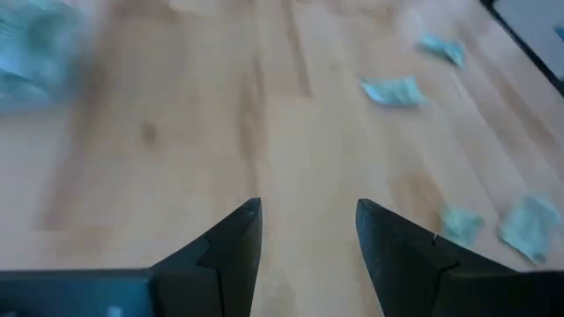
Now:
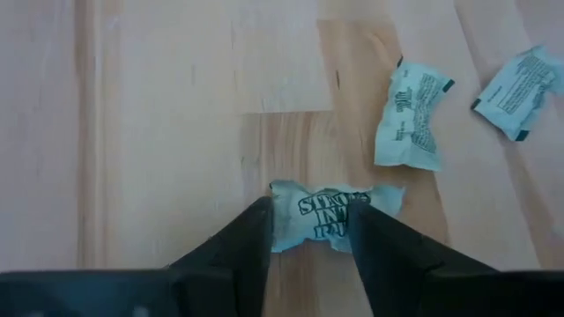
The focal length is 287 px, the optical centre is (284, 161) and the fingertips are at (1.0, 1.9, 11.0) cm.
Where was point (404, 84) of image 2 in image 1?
[453, 224]
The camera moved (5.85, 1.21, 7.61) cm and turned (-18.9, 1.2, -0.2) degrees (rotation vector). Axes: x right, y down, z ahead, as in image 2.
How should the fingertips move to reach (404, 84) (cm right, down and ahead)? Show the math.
Match in image 1: (453, 224)
Lens distortion: small
With the camera's turn undone = (453, 224) rotated by (18.9, -1.2, 0.2) degrees = (442, 129)
Parallax in y = 129 - 84 = 45 px
Pixels from centre = 129 - 161 = -32 px
Depth = (focal length × move down - pixels from centre × move ahead) / parallax = (287 × 1.21 - (-32) × 7.61) / 45 = (347.27 - (-243.52)) / 45 = 590.79 / 45 = 13.1 cm
Right of the camera = (x - centre x) × depth / focal length = (404 - 284) × 13.1 / 287 = 5.5 cm
Down from the camera = (y - centre y) × depth / focal length = (84 - 161) × 13.1 / 287 = -3.5 cm
Offset = (right, down, depth) - fingertips = (5.5, -3.5, 13.1) - (1.0, 1.9, 11.0) = (4.5, -5.4, 2.1) cm
Would closing now pinch that exact spot? no
